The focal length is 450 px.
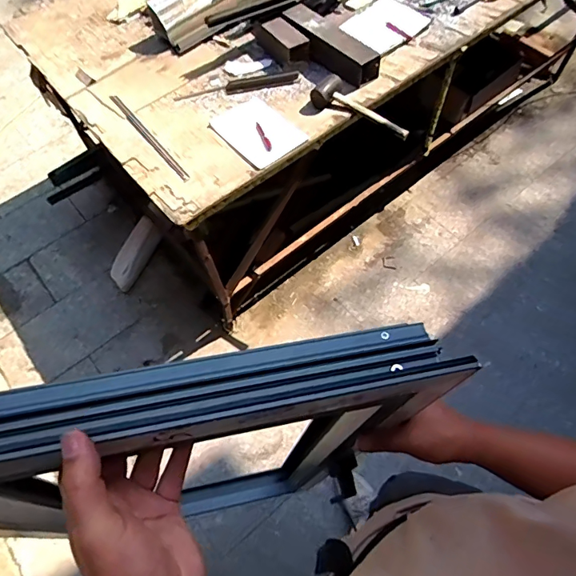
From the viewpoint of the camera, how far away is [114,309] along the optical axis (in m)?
1.79

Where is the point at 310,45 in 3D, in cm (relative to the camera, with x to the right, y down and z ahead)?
(6.8, -75.2, 139.6)

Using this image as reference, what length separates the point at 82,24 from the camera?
5.207 feet

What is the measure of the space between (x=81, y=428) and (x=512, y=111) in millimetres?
2588

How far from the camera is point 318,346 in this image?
1.285 feet

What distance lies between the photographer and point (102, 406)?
13.68 inches

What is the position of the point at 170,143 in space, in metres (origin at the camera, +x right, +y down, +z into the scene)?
(-0.332, -0.407, 1.270)

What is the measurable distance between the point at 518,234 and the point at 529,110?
2.894ft

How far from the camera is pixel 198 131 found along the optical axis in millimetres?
1296

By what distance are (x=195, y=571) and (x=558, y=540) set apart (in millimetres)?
247

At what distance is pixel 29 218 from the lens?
2.04 m

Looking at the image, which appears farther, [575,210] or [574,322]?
[575,210]

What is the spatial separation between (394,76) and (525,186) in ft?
3.52

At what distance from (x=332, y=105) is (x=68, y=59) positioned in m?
0.90

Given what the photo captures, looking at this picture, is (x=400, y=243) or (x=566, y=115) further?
(x=566, y=115)

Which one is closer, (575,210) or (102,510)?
(102,510)

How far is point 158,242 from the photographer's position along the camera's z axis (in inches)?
72.66

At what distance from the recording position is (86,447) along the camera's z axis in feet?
0.97

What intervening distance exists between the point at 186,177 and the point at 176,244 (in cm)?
59.6

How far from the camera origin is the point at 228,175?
1.20 metres

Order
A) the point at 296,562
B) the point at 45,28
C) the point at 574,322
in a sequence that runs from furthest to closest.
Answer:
the point at 574,322
the point at 45,28
the point at 296,562

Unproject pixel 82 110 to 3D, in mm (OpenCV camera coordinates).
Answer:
(-611, -528, 1343)

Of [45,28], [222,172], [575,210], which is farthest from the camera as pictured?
[575,210]
